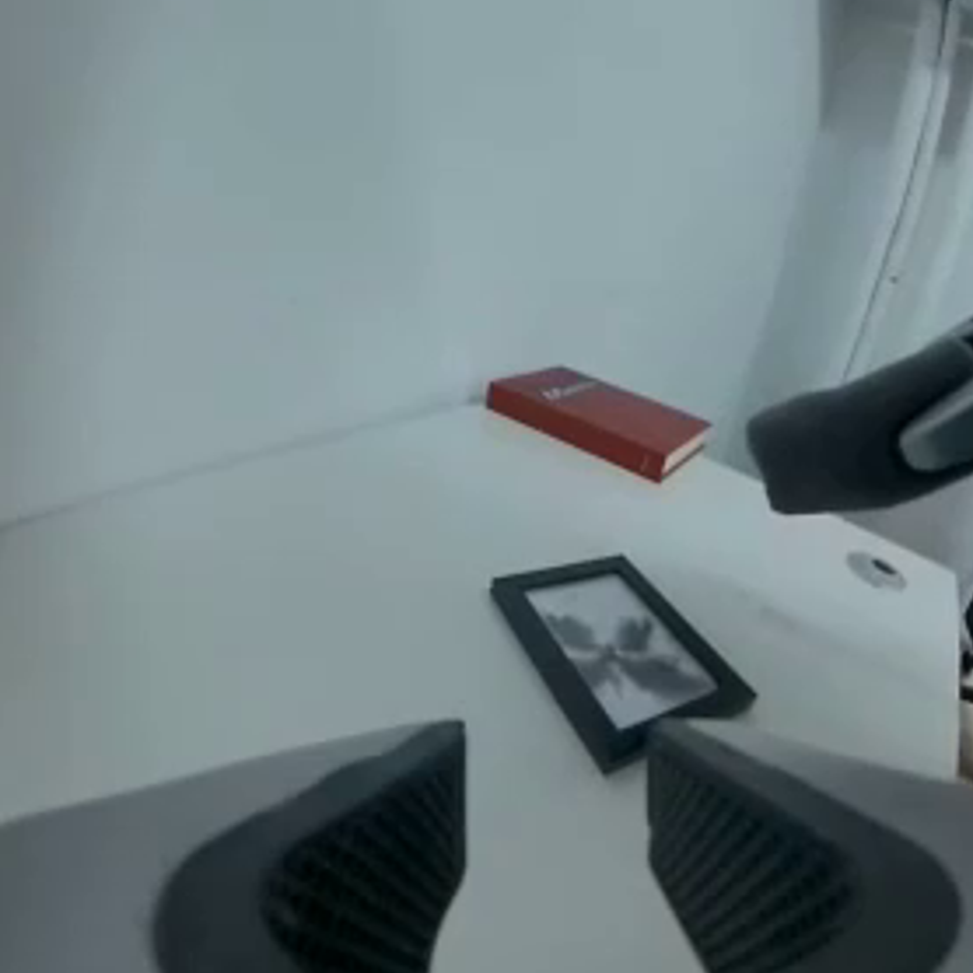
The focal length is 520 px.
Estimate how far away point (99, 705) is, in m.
0.21
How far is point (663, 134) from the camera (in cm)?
79.1
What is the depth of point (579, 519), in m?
0.48
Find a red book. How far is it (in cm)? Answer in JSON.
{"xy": [607, 421], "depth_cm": 63.2}
